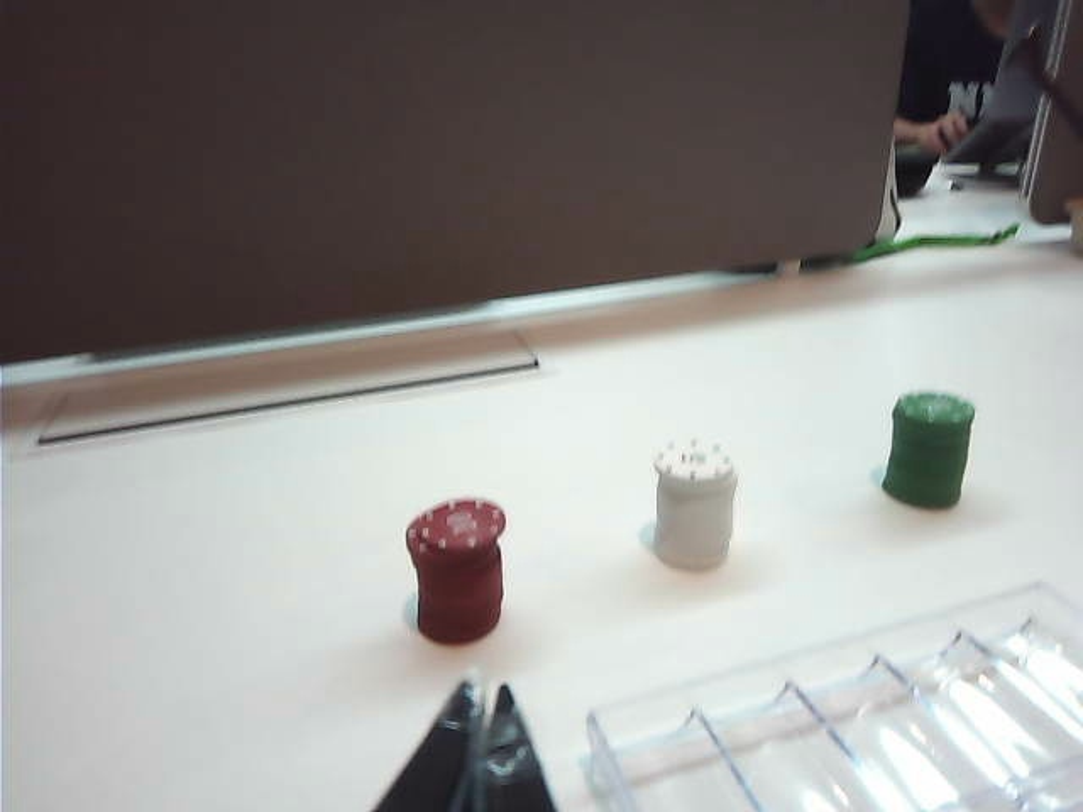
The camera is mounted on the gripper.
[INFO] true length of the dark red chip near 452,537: 6.3 centimetres
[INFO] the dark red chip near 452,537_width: 3.7 centimetres
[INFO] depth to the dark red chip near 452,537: 32.9 centimetres
